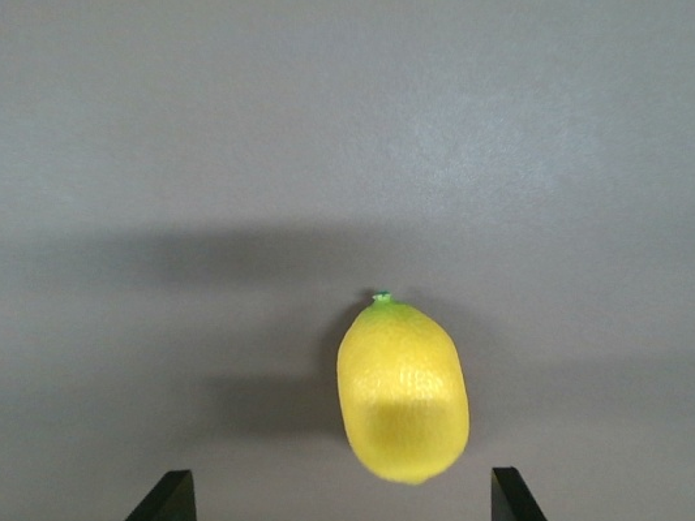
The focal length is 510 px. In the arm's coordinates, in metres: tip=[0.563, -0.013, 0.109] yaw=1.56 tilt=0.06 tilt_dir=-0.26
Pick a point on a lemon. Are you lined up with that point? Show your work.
Lemon: pixel (398, 367)
Where the gripper would land: (353, 409)
Error right in the picture ≈ 0.020 m
Error up in the picture ≈ 0.019 m
Picture right, in the arm's axes = (cos(yaw), sin(yaw)) = (cos(1.56), sin(1.56)) = (0.011, 1.000)
Picture up, in the arm's axes = (-sin(yaw), cos(yaw)) = (-1.000, 0.011)
Move = error right * picture right + error up * picture up = 0.020 * (0.011, 1.000) + 0.019 * (-1.000, 0.011) = (-0.019, 0.020) m
New position = tip + move = (0.563, -0.013) + (-0.019, 0.020) = (0.544, 0.007) m
Distance to move = sqrt((-0.019)^2 + 0.020^2) = 0.028 m
Lined up (within 0.02 m)? 0.028 >= 0.02, so no
